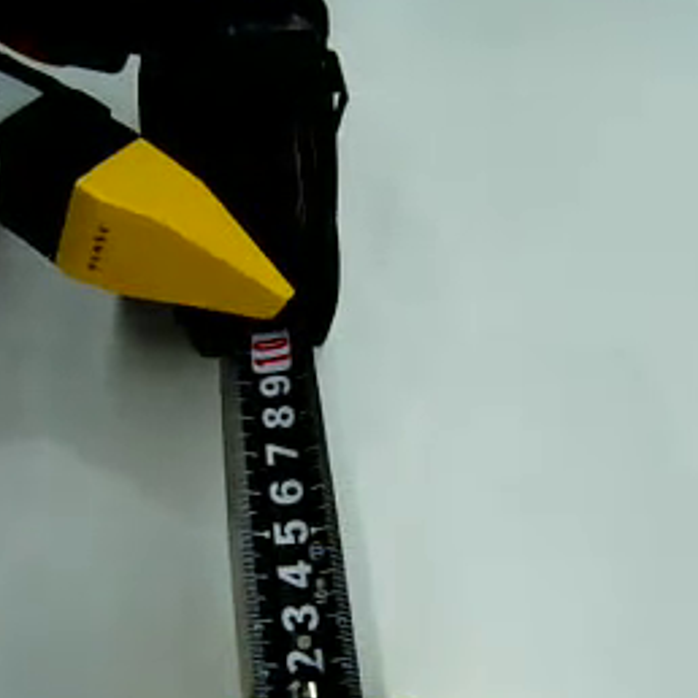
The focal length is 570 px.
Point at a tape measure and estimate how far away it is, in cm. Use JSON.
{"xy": [304, 683], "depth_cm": 10.9}
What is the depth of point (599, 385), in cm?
15.9
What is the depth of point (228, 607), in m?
0.14
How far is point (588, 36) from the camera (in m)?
0.25
